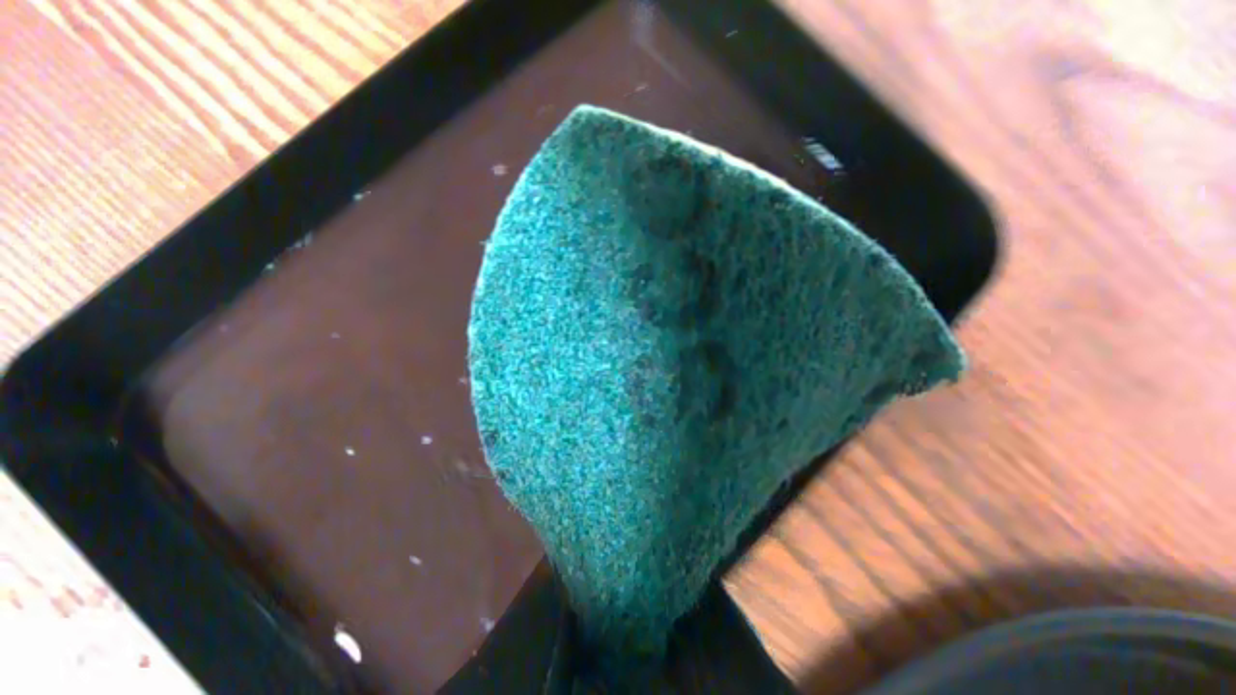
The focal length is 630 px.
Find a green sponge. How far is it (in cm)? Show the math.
Pixel: (702, 329)
Edge pixels: (503, 488), (810, 201)
Span in the image = sqrt((810 - 503)^2 + (488 - 201)^2) = 420 px
True span ≈ 4.8 cm
Depth = focal length * true span / span in the image = 630 * 4.8 / 420 = 7.2 cm
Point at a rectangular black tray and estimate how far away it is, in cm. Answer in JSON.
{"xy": [80, 452], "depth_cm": 19.0}
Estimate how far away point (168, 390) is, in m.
0.212
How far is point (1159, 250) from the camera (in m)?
0.257
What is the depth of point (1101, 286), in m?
0.253
